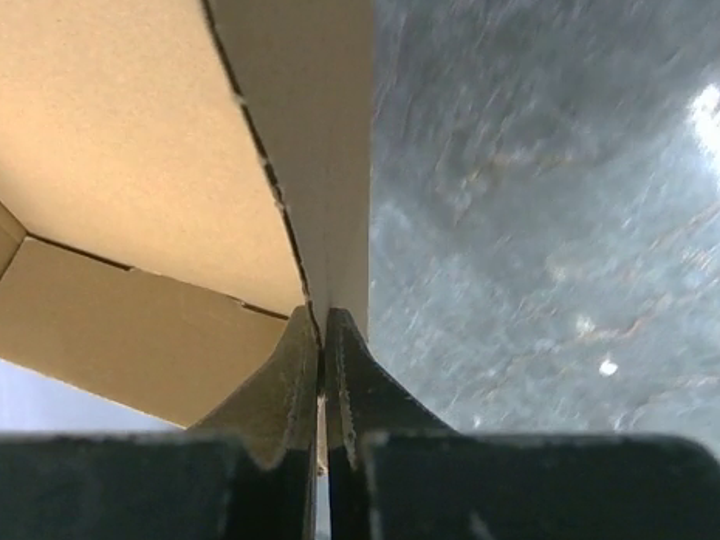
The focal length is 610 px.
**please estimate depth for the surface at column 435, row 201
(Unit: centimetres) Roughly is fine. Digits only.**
29

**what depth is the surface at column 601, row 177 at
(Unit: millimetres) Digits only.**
230

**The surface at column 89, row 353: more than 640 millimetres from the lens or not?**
No.

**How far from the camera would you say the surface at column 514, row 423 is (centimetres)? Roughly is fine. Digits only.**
33

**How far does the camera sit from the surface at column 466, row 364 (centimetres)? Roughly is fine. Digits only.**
33

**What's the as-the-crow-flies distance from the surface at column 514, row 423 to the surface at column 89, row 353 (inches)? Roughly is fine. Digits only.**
8

